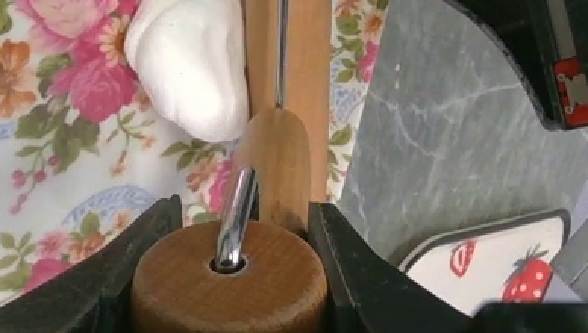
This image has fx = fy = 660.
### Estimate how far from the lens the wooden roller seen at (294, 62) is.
Looks like 23.1 centimetres.

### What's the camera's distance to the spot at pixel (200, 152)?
Somewhere near 27.3 centimetres.

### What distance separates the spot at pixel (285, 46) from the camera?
Depth: 22.9 centimetres.

